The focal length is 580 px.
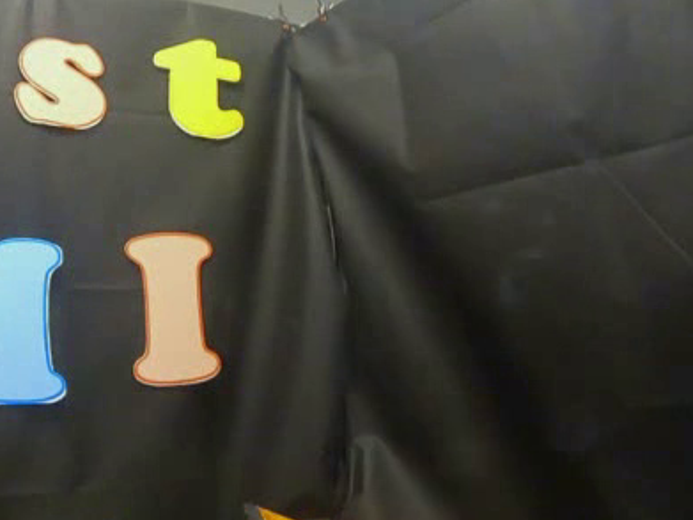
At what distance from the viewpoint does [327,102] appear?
53.55 inches

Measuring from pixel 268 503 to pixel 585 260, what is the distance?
0.783m

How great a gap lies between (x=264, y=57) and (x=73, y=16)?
0.524m

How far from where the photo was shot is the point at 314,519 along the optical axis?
1.082 meters

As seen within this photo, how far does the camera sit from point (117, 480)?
0.900 meters

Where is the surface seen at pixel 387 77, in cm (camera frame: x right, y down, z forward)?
(11.9, -44.6, 121.7)

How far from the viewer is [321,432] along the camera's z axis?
1.125 metres

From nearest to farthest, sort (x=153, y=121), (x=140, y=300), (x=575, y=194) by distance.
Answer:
(x=575, y=194), (x=140, y=300), (x=153, y=121)

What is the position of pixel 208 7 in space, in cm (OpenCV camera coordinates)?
(-32.2, -80.1, 143.1)

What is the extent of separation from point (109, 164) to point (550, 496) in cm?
107.2

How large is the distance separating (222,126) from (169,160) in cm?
19.1

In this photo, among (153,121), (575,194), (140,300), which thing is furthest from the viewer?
(153,121)

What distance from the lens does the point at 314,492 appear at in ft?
3.586

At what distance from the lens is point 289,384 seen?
1.130 m

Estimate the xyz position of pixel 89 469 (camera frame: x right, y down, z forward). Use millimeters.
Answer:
(-428, 428, 873)

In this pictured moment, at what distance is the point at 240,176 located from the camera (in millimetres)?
1258

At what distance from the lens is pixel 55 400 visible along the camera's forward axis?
0.868 metres

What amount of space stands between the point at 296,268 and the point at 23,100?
70.2 centimetres

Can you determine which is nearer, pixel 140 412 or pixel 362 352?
pixel 140 412

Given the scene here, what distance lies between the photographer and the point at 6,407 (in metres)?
0.809

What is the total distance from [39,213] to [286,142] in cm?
62.5

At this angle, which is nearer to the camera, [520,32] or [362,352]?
[520,32]
